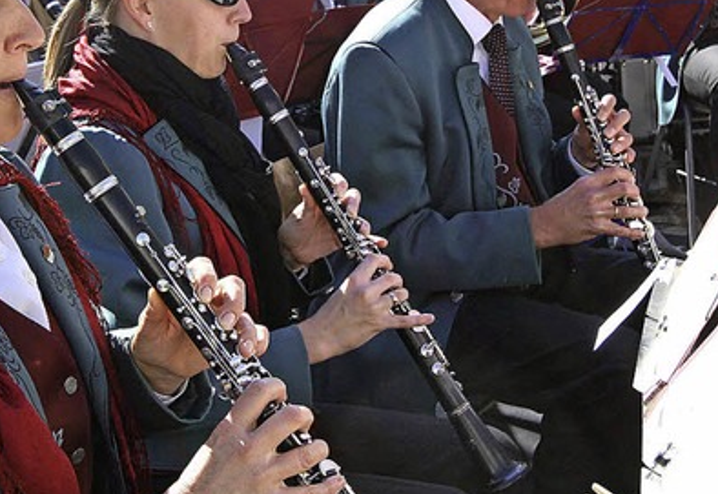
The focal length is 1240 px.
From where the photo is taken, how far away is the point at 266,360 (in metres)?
2.33

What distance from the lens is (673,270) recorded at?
2.41 meters

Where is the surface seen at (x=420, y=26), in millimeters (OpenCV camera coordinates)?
(154, -558, 3147)

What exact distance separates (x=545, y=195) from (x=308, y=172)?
1011mm

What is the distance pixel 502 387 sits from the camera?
303 centimetres

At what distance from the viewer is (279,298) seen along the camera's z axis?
270 cm

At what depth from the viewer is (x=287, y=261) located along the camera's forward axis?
9.27 feet

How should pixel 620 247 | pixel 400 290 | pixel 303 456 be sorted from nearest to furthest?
1. pixel 303 456
2. pixel 400 290
3. pixel 620 247

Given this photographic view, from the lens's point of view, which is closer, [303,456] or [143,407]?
[303,456]

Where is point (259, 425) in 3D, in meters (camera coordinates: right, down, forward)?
(-0.12, 0.22, 1.52)

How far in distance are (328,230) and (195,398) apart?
71cm

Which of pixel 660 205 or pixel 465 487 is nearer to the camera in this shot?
pixel 465 487

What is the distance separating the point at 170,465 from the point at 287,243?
2.30 feet

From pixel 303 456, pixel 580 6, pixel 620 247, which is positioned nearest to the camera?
pixel 303 456

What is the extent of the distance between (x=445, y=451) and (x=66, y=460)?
3.68ft

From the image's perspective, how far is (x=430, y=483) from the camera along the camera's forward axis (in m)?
2.39

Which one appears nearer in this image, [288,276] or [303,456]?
[303,456]

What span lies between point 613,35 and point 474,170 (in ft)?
5.81

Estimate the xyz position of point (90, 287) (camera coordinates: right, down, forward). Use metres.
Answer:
(-0.43, 0.06, 1.96)

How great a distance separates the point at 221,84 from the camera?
9.08 feet

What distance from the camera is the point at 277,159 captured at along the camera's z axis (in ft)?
11.3

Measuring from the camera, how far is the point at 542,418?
9.70 feet

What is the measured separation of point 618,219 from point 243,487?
1697 mm
